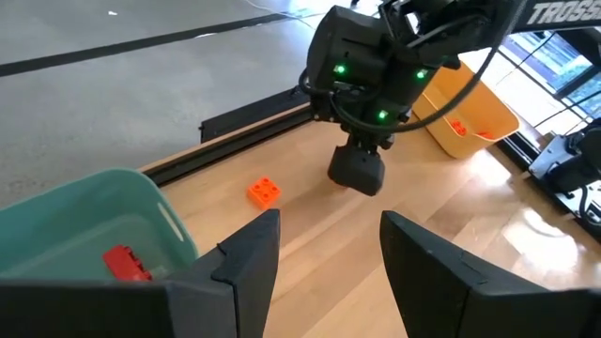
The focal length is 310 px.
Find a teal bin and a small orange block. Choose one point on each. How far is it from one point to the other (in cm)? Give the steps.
Teal bin: at (105, 211), depth ~ 32.9 cm
Small orange block: at (264, 192), depth ~ 40.6 cm
Offset across the image ~ 16.4 cm
Depth offset = 40.6 - 32.9 = 7.7 cm
Distance = sqrt(offset across the image**2 + depth offset**2) = sqrt(16.4**2 + 7.7**2) = 18.1 cm
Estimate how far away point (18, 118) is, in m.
1.252
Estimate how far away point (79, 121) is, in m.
1.321
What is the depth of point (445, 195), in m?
0.529
